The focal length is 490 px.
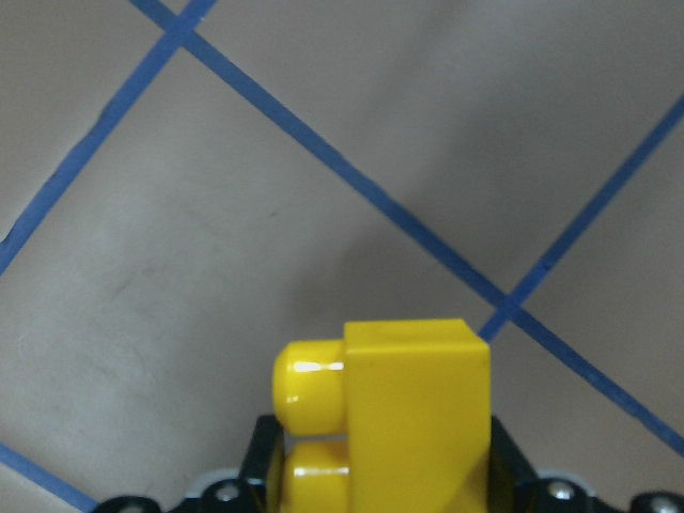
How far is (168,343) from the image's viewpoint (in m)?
0.281

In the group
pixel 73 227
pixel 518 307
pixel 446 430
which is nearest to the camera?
pixel 446 430

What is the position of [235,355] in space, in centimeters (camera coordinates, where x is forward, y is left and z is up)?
(28.5, 6.4, -5.8)

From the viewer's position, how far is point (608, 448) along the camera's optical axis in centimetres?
31.2

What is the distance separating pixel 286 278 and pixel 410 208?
0.083m

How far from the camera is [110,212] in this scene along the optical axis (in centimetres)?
27.2

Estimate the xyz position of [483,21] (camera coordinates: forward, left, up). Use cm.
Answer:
(28.4, -7.9, 13.4)

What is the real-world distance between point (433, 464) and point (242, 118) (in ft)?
0.687

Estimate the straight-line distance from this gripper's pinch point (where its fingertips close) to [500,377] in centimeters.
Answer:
16.4

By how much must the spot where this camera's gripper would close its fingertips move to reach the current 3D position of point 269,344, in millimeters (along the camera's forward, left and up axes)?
(126, 56, 7)

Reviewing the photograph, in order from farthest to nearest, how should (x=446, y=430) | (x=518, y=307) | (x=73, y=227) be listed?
(x=518, y=307) → (x=73, y=227) → (x=446, y=430)

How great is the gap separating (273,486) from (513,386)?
212 mm

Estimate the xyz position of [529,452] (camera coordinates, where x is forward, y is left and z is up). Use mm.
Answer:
(309, -114, -123)

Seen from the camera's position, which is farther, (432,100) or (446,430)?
(432,100)

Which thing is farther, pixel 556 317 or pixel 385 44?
pixel 556 317

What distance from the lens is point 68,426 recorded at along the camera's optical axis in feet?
0.918

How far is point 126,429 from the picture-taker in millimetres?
284

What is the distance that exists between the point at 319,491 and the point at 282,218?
16.4 cm

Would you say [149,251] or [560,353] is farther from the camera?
[560,353]

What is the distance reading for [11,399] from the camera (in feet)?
0.904

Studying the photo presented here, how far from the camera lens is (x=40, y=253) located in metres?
0.270

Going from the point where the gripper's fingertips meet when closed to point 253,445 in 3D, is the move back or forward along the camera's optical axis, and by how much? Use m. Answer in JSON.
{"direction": "back", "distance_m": 0.027}

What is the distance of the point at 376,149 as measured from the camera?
288 millimetres

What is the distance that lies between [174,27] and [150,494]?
10.47 inches

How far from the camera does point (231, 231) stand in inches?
10.98

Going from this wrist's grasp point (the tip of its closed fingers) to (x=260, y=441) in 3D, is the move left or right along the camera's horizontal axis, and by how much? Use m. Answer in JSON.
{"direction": "left", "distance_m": 0.035}

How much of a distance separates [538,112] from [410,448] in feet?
0.738
